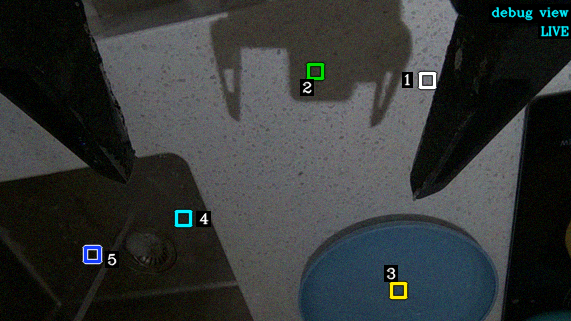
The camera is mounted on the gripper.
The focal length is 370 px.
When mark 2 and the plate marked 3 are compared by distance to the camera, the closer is mark 2.
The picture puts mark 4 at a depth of 67.7 cm.
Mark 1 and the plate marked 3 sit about 23.1 cm from each other.
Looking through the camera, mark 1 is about 28.1 cm away.
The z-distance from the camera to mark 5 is 72.9 cm.
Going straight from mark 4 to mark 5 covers 21.0 cm.
